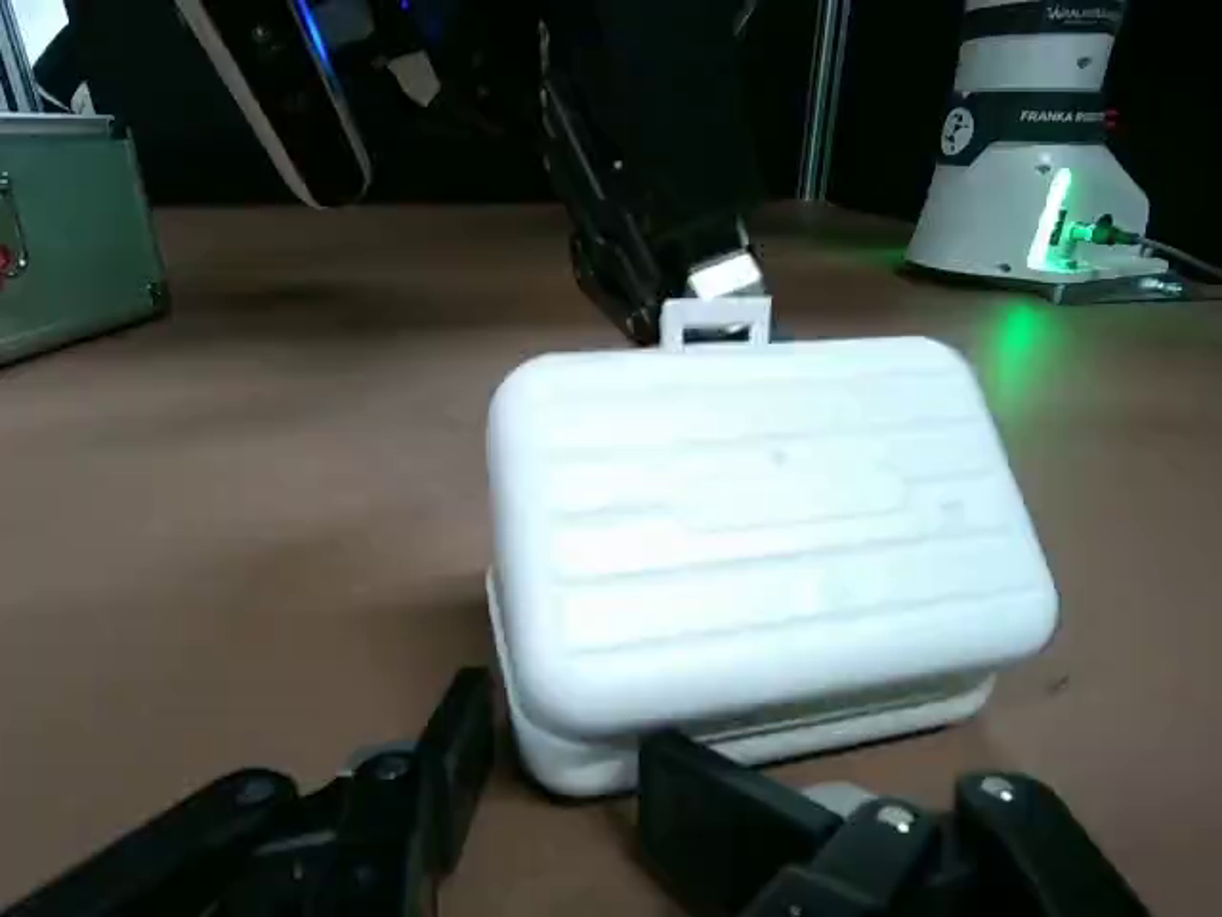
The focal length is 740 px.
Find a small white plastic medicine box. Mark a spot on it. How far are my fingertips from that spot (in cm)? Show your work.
Where the fingertips would meet: at (575, 709), depth ≈ 15.6 cm
Small white plastic medicine box: at (770, 549), depth ≈ 13.4 cm
Ahead = object depth - fingertip depth = 13.4 - 15.6 = -2.2 cm
Right of the fingertips ≈ 3.6 cm
Down from the fingertips ≈ -3.6 cm
Total distance = √(ahead² + right² + down²) = √((-2.2)² + 3.6² + (-3.6)²) = 5.5 cm
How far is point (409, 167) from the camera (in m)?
1.114
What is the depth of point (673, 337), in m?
0.175
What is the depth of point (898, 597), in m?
0.135
